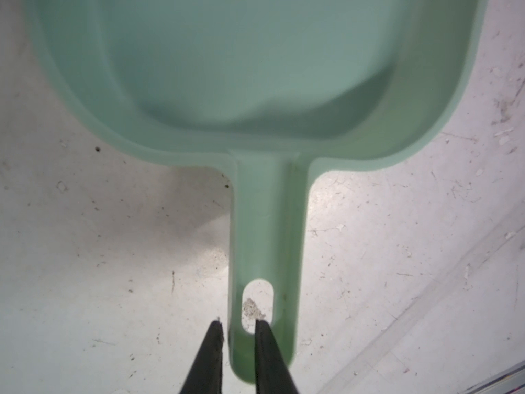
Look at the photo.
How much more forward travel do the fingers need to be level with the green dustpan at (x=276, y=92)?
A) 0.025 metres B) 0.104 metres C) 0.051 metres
C
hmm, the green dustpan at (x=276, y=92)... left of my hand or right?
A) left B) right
B
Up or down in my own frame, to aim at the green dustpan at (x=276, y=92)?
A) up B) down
A
